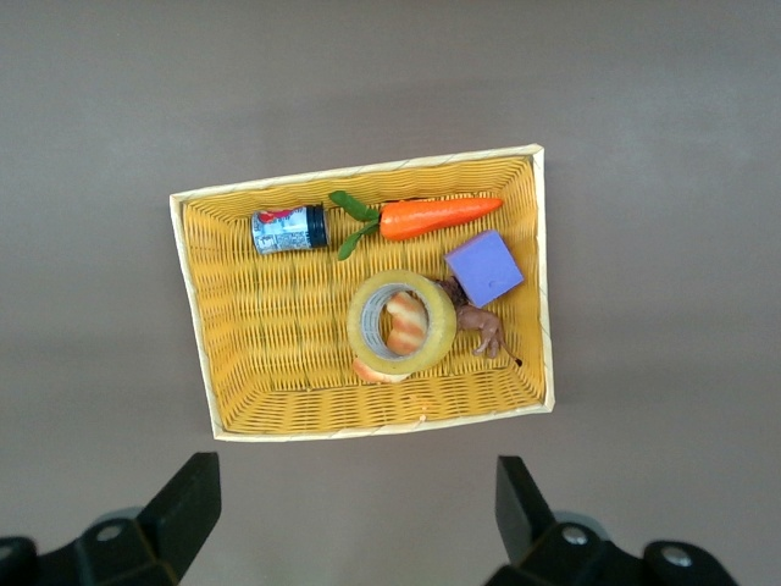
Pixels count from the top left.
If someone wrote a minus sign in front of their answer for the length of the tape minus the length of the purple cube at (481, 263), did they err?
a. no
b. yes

b

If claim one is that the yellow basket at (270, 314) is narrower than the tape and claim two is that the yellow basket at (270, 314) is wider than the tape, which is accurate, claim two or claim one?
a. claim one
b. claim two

b

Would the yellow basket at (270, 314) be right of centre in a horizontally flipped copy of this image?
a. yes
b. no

a

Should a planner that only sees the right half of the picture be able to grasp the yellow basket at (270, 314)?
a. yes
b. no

b

